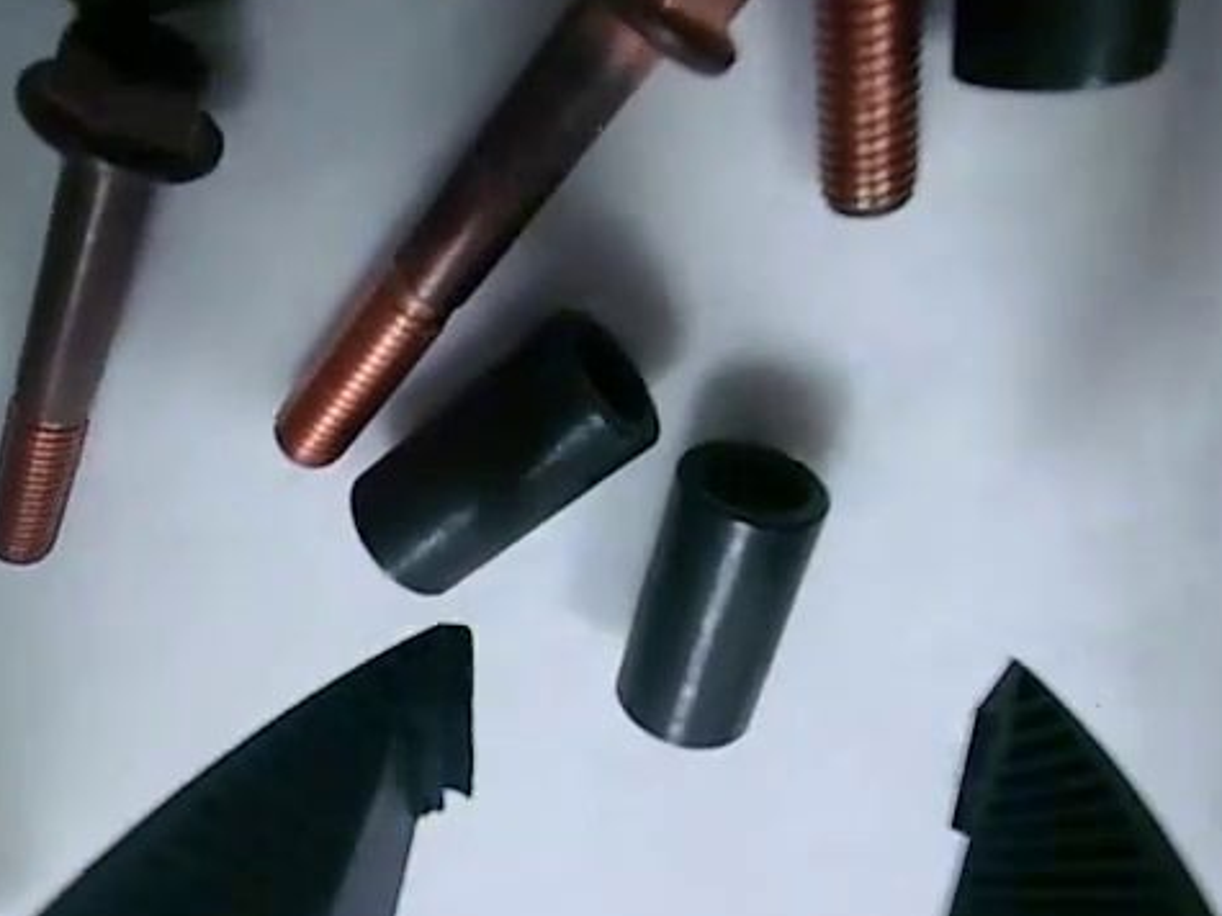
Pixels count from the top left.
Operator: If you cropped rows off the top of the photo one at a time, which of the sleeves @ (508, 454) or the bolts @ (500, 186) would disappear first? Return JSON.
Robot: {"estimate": "the bolts"}
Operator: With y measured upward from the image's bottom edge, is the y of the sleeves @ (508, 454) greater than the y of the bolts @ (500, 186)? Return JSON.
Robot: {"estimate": "no"}
